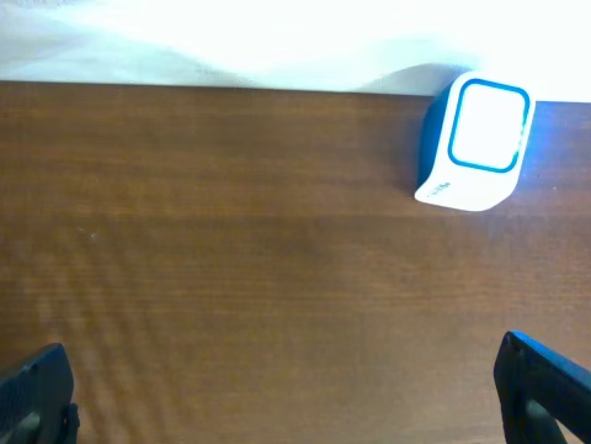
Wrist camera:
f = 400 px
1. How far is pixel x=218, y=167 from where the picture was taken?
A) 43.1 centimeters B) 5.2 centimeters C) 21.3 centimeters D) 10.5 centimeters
A
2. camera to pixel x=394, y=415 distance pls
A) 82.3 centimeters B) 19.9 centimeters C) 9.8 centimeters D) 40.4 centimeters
D
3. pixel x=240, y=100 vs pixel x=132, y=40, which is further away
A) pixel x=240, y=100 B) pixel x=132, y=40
A
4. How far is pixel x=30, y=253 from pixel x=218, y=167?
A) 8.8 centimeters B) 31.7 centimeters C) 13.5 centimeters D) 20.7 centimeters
D
